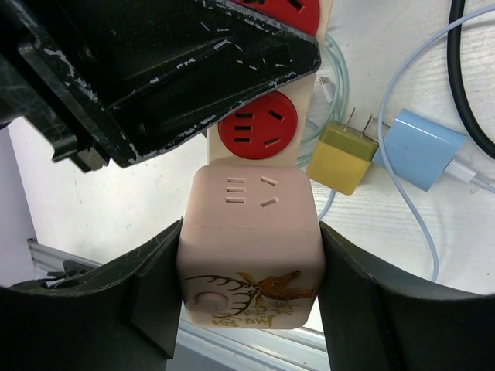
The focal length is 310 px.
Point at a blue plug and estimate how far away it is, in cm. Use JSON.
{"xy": [421, 148], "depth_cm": 19.4}
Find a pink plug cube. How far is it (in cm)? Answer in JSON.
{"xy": [251, 247], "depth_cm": 10.9}
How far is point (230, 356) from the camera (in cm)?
38.5
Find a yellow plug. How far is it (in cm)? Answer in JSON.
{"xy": [343, 157], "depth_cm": 22.3}
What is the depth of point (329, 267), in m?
0.11
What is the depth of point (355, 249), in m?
0.10
